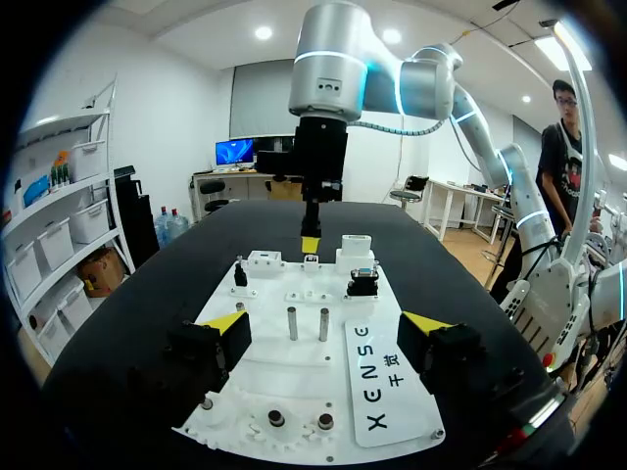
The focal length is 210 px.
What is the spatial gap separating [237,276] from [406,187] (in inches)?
85.96

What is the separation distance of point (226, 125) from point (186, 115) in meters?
0.990

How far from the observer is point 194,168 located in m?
2.285

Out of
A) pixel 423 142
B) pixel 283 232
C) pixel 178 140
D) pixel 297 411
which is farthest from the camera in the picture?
pixel 423 142

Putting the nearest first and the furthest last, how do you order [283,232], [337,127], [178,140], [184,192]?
[337,127], [283,232], [178,140], [184,192]

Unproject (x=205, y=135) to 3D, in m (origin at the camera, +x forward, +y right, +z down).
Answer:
(2.353, -1.700, -1.497)

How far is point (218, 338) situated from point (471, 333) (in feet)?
0.366

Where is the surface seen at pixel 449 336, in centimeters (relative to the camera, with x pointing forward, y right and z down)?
(6.9, 5.4, 4.2)

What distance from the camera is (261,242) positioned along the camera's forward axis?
0.435m

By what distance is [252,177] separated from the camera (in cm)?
277.1

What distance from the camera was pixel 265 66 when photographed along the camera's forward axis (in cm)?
240.8

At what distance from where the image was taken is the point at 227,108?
104.87 inches

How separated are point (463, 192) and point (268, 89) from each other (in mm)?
3214

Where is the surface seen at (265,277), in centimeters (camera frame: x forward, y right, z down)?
(30.2, -8.8, 5.8)

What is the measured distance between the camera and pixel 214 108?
237.3 centimetres

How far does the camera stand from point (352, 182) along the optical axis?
9.758ft

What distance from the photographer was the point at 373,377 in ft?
0.496

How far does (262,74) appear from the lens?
2.470 m

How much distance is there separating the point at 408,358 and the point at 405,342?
10mm

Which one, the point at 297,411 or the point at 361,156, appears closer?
the point at 297,411

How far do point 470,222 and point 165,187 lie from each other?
4.401 metres

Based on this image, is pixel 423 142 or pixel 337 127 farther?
pixel 423 142
